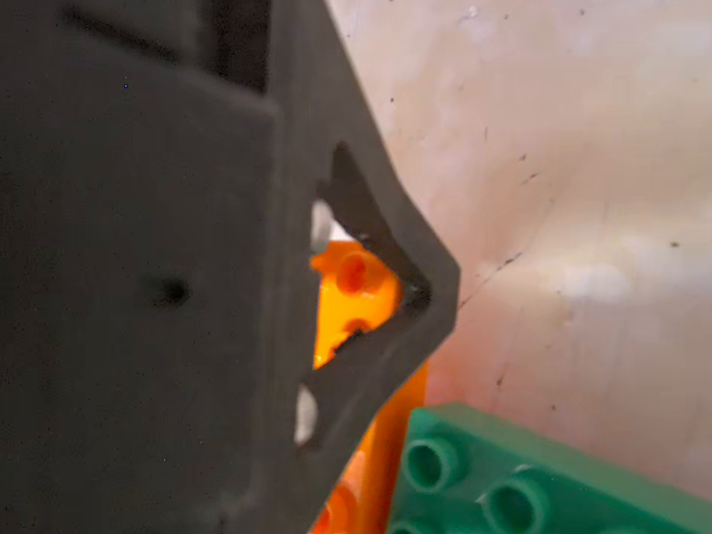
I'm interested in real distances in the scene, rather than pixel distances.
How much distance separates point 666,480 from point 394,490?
56mm

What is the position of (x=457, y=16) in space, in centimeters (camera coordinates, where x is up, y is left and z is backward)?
(6.4, -2.6, -15.4)

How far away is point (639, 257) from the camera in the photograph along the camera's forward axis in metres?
0.123

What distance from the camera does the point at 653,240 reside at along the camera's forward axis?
0.400ft

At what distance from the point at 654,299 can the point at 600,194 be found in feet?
0.080

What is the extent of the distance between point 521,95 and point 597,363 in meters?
0.064

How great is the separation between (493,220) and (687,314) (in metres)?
0.045

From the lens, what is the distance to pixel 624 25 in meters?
0.130

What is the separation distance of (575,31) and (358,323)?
0.084 m

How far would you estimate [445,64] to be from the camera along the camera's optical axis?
15.5 centimetres

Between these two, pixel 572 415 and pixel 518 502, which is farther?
pixel 572 415

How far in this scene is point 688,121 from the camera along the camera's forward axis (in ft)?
0.398

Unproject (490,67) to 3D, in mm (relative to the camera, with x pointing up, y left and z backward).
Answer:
(48, -33, -147)

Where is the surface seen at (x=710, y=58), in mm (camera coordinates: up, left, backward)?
(38, -69, -121)

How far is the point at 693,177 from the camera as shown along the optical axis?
12.0cm

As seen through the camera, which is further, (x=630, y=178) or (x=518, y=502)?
(x=630, y=178)

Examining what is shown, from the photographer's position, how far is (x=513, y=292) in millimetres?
136

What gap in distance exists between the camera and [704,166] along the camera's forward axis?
11.9cm

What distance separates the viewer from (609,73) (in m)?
0.131

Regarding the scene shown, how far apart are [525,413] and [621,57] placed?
7.8 centimetres
